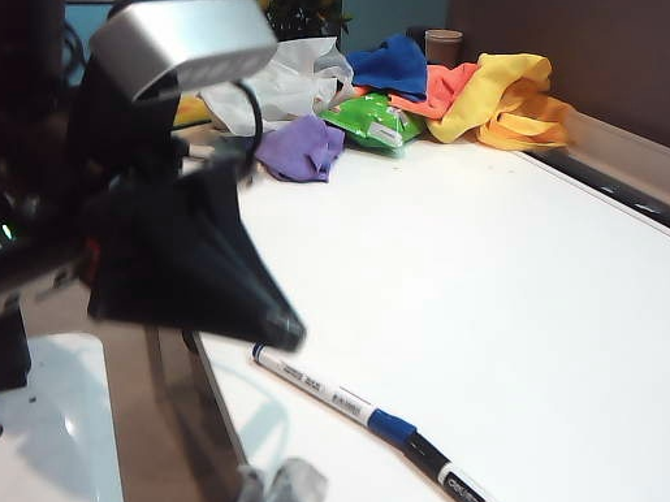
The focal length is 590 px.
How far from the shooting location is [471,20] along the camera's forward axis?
1156 millimetres

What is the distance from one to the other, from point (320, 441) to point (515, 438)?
0.14 meters

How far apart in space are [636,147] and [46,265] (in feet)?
2.72

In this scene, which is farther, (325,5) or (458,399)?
(325,5)

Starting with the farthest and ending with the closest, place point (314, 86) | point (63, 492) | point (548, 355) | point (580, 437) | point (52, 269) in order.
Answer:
point (314, 86)
point (548, 355)
point (580, 437)
point (63, 492)
point (52, 269)

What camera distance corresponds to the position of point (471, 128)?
0.98 metres

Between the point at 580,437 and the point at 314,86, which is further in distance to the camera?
the point at 314,86

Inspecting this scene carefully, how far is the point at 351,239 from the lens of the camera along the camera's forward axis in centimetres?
66.2

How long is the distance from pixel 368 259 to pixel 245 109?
31.4cm

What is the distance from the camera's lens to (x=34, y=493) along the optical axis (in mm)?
366

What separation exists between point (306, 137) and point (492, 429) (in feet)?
1.61

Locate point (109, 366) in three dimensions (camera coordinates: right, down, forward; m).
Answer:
(-0.187, 0.096, 0.492)

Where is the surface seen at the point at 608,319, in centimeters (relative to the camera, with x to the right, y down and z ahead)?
(25.1, 6.3, 55.1)

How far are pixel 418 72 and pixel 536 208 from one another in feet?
1.08

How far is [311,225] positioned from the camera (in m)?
0.69

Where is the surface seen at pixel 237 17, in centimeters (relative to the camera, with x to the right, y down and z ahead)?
(-3.5, -8.3, 21.1)

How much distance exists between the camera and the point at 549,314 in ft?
1.82

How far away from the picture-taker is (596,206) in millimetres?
765

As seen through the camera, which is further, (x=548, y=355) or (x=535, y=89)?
(x=535, y=89)

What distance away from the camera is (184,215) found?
24.1 cm

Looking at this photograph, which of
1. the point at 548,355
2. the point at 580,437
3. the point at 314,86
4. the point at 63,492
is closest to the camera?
the point at 63,492

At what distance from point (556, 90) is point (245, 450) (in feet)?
2.74

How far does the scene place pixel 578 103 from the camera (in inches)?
37.60
